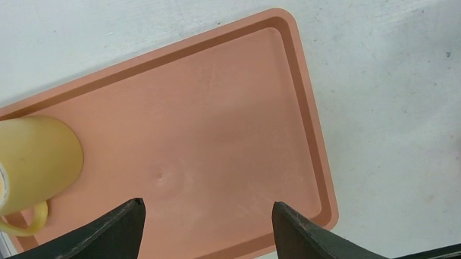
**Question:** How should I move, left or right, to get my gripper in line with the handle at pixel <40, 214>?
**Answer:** left

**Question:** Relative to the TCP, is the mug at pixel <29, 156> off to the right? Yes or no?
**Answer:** no

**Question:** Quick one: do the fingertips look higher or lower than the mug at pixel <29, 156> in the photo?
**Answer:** lower

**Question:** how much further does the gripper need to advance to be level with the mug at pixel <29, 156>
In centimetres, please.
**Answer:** 7.5 centimetres

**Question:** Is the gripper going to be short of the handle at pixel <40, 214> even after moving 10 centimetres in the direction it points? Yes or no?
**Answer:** no

